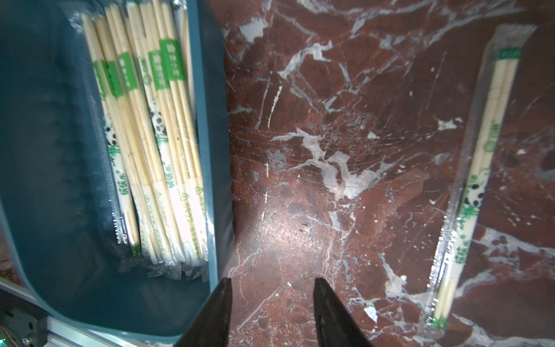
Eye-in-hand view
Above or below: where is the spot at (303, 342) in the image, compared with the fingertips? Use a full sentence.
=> In the image, the spot at (303, 342) is below the fingertips.
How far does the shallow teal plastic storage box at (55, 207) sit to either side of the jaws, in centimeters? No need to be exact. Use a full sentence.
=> Taken left-right from the claw, the shallow teal plastic storage box at (55, 207) is located 19 cm left.
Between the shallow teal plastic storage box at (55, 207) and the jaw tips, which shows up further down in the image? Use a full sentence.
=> In the image, the jaw tips appear further down.
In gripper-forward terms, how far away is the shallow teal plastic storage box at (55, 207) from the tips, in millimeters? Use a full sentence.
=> The gripper's remaining advance to be level with the shallow teal plastic storage box at (55, 207) is 74 mm.
